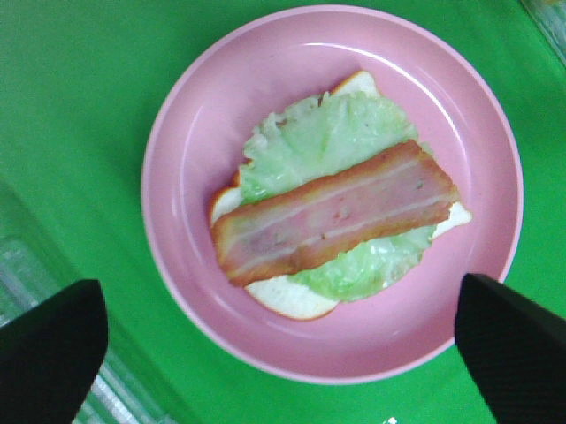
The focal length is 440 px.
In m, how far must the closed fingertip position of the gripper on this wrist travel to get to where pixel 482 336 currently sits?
0.051

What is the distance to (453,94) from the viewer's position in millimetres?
255

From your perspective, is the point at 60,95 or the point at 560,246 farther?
the point at 560,246

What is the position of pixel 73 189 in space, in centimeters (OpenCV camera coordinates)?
(-11.9, -0.2, 25.3)

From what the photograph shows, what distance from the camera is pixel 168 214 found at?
239 mm

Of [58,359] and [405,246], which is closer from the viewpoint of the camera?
[58,359]

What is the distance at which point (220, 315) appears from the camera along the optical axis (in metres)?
0.241

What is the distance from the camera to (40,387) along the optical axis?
0.295 feet

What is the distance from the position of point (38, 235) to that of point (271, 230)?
135 millimetres

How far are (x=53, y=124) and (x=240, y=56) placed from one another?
11.3cm

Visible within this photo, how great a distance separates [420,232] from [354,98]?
84 millimetres

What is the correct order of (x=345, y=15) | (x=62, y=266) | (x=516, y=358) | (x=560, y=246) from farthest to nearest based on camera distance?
(x=560, y=246) > (x=62, y=266) > (x=345, y=15) > (x=516, y=358)

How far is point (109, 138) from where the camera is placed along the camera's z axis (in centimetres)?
25.3

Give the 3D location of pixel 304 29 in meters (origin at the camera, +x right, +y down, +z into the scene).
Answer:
(0.013, -0.089, 0.238)

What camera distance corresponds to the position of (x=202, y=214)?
0.823ft

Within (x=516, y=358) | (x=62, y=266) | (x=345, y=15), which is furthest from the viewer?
(x=62, y=266)

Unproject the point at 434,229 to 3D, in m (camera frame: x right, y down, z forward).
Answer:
(0.087, 0.021, 0.248)

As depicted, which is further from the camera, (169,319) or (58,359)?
(169,319)

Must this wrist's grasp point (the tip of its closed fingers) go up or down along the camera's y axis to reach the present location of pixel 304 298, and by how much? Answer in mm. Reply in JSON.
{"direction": "down", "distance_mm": 27}

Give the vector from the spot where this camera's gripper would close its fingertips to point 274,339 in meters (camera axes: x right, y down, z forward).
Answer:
(-0.004, 0.052, 0.129)

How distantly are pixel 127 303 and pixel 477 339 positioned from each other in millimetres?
207

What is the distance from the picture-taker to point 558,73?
0.279 metres

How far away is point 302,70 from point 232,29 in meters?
0.049

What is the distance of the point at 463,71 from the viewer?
0.240 metres

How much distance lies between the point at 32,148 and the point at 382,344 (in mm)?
230

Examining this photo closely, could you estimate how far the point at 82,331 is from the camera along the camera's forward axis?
107 mm

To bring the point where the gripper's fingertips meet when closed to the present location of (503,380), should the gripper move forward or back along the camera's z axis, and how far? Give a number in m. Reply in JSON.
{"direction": "back", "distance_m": 0.020}
